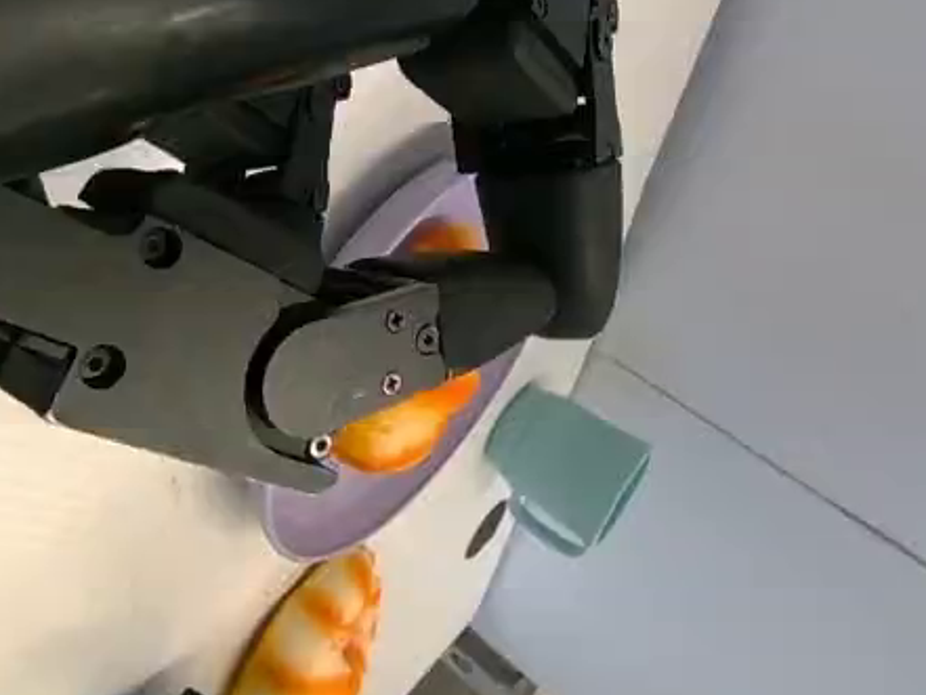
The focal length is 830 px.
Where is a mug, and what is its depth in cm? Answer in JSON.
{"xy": [565, 462], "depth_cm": 51.2}
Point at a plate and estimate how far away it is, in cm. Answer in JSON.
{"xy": [345, 507], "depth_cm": 36.8}
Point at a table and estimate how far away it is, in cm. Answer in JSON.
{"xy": [19, 559], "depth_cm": 24.0}
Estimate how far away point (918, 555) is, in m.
0.525
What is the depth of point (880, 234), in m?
0.501
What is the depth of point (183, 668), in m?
0.359
